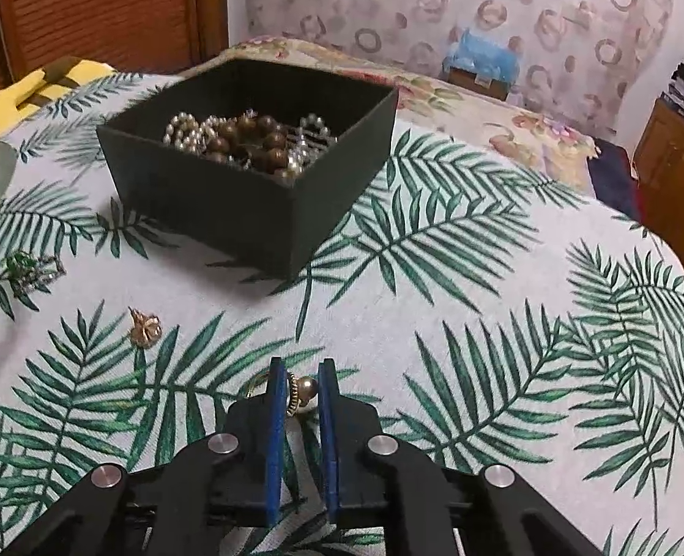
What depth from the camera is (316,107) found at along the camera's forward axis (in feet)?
0.79

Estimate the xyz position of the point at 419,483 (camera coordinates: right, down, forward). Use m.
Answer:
(0.017, 0.042, 0.069)

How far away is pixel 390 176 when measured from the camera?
0.795ft

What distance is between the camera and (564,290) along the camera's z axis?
19.2 cm

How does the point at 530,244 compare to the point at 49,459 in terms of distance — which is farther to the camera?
the point at 530,244

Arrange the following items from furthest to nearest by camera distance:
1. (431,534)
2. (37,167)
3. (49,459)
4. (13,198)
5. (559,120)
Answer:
(559,120)
(37,167)
(13,198)
(49,459)
(431,534)

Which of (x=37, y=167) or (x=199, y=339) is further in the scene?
(x=37, y=167)

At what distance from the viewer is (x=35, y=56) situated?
572 mm

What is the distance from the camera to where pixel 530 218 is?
0.23 meters

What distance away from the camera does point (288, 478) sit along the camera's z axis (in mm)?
120

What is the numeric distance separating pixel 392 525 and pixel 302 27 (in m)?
2.32

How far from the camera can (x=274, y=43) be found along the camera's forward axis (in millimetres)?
1213

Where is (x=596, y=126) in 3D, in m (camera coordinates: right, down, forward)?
(1.385, -0.792, 1.562)

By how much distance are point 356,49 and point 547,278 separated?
2077mm

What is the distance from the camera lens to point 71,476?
10.3 cm

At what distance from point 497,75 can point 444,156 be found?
174.7 centimetres

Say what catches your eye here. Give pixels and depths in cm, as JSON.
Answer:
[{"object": "small gold bead", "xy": [306, 388], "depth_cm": 13.5}, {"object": "box", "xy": [243, 171], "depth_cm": 13.7}]

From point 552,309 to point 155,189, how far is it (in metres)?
0.22
